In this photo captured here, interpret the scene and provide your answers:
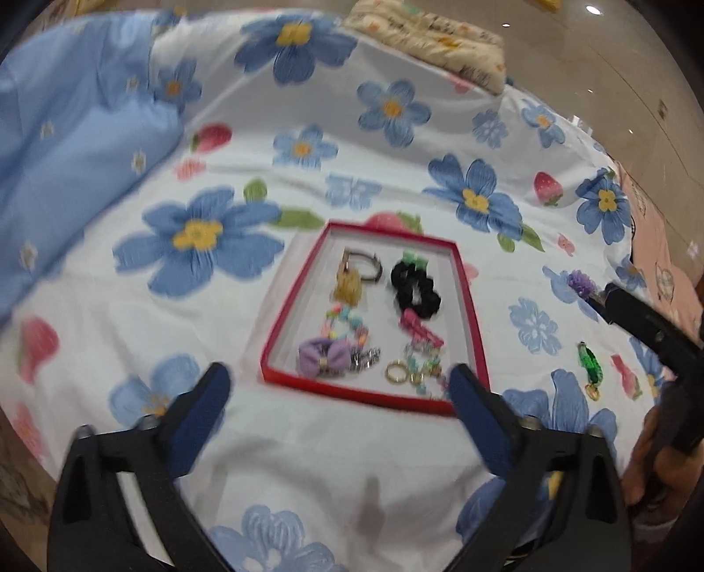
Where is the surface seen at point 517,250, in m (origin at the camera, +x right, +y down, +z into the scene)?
(0.372, -0.082, 0.477)

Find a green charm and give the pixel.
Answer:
[590, 367]

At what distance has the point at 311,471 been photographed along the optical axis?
0.155 m

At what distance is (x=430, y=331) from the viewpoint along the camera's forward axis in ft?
0.939

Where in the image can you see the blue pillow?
[79, 131]

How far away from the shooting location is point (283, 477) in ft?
0.500

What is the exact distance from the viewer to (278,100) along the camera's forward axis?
0.504m

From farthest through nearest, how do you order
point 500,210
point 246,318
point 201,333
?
point 500,210 > point 246,318 > point 201,333

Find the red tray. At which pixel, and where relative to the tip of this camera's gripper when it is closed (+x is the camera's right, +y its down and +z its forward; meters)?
[281,325], offset (-0.059, 0.002, 0.141)

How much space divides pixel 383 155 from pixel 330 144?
12.7 cm

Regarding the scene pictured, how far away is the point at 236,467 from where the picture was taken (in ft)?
0.495

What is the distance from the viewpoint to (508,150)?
559mm

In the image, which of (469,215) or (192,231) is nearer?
(192,231)

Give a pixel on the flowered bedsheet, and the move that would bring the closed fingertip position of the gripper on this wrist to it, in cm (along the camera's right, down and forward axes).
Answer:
[307,461], offset (-2.1, 8.3, 2.8)

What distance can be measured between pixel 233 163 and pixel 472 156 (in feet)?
1.912

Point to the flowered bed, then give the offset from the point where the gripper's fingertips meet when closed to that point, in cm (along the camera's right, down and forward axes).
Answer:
(352, 461), offset (0.9, 8.7, 3.4)

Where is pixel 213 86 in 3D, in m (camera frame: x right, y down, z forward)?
(-0.310, -0.500, 0.473)

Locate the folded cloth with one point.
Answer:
(440, 34)

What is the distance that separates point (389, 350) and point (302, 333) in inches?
3.65

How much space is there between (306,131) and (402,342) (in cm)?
52.1

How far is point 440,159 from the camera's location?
0.577 m

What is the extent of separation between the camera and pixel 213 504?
0.127 meters

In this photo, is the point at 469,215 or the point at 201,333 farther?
the point at 469,215
